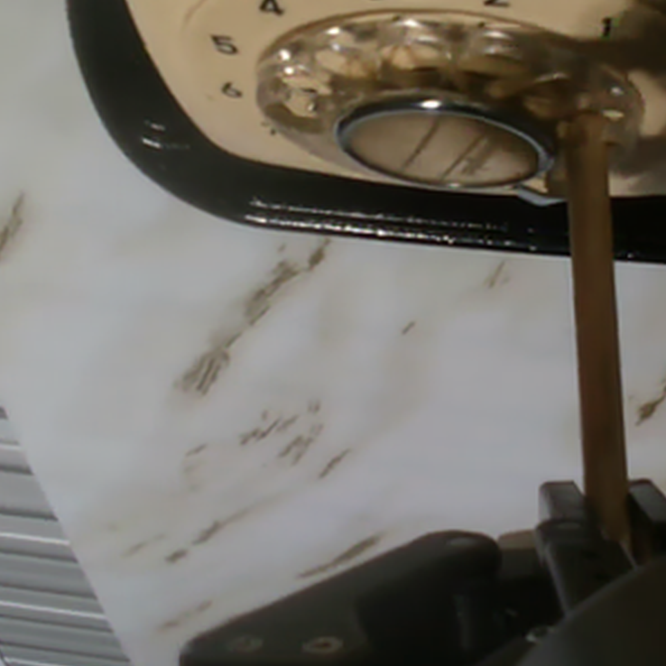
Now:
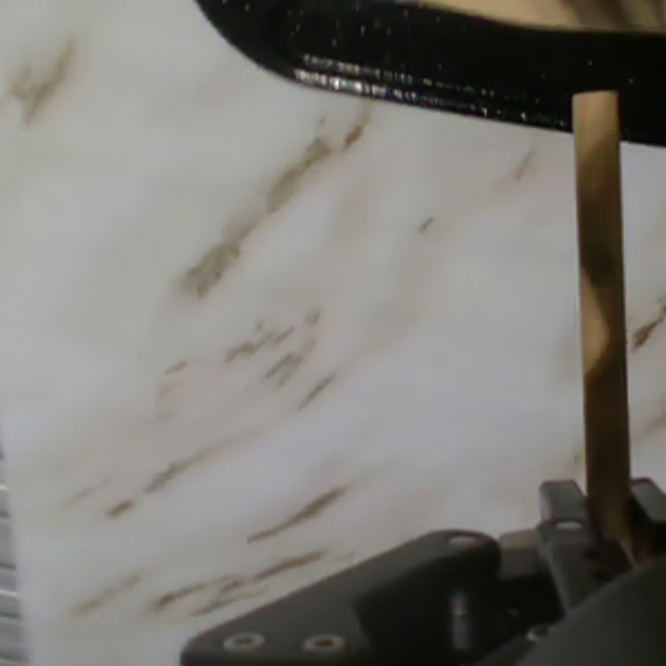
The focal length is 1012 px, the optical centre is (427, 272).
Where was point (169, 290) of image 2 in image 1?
[169, 390]
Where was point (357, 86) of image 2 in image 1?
[310, 225]
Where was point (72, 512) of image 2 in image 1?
[130, 558]
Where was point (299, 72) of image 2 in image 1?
[248, 216]
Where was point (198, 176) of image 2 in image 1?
[173, 299]
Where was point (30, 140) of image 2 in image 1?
[5, 279]
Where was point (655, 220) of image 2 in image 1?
[644, 314]
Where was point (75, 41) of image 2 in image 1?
[23, 197]
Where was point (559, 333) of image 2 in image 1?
[562, 410]
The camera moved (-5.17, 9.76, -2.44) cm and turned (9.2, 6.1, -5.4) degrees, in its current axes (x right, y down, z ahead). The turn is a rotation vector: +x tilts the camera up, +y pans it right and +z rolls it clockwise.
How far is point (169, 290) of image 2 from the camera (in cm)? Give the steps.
In image 1: (169, 390)
Lens distortion: small
With the camera's turn undone = (169, 390) rotated by (-9.2, -6.1, 5.4) degrees = (22, 534)
Disparity in y = 534 - 290 = 244 px
Pixels from centre = 534 - 272 = 262 px
Depth = (focal length * move down - pixels from centre * move ahead) / disparity = (1012 * 9.76 - 262 * (-2.44)) / 244 = (9877.12 - (-639.28)) / 244 = 10516.4 / 244 = 43.1 cm
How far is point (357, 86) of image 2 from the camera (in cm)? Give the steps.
In image 1: (310, 225)
Lens distortion: small
With the camera's turn undone = (310, 225) rotated by (-9.2, -6.1, 5.4) degrees = (195, 372)
Disparity in y = 372 - 86 = 286 px
Pixels from centre = 372 - 272 = 100 px
Depth = (focal length * move down - pixels from centre * move ahead) / disparity = (1012 * 9.76 - 100 * (-2.44)) / 286 = (9877.12 - (-244)) / 286 = 10121.12 / 286 = 35.4 cm
